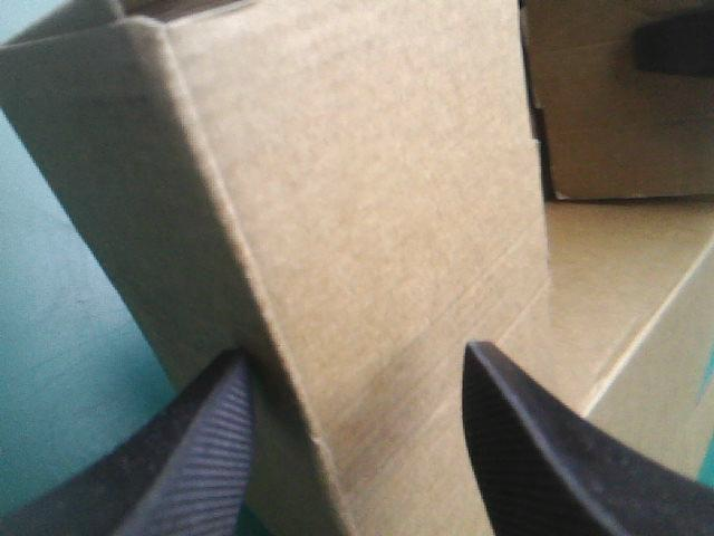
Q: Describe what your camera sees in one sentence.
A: Two dark, ridged gripper fingers are on either side of a brown cardboard box-like object, with more brown cardboard behind it and a teal surface in the background.
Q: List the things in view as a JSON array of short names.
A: ["cardboard box", "more cardboard behind it", "two dark gripper fingers", "teal surface", "dark object at the upper right edge"]
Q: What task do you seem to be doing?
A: Gripping or handling a cardboard box
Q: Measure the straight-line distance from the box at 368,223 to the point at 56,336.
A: About 28.9cm.
